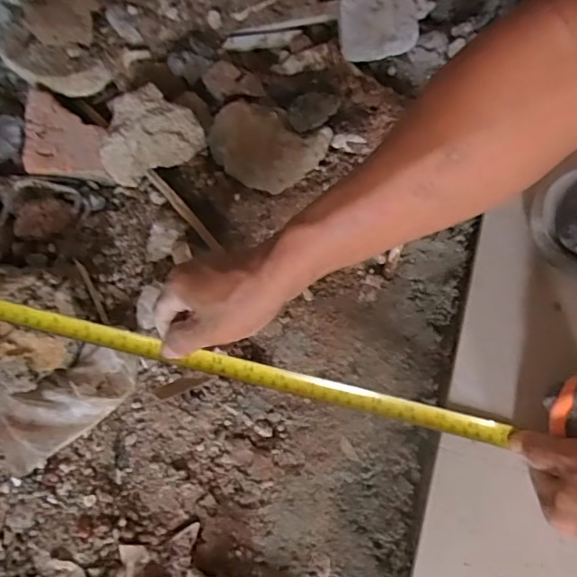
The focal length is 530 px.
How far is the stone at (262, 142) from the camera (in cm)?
50.1
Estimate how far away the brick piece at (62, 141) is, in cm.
51.4
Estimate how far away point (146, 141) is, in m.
0.468
